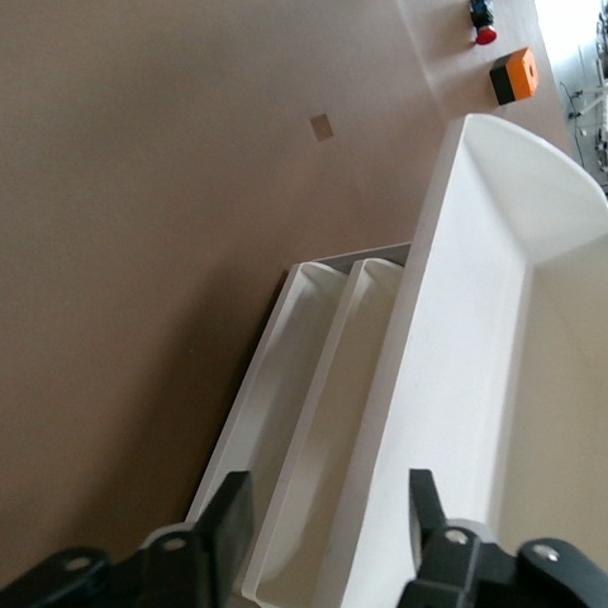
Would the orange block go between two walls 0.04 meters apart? no
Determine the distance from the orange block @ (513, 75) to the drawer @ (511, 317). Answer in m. 0.720
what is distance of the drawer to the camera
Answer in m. 0.334
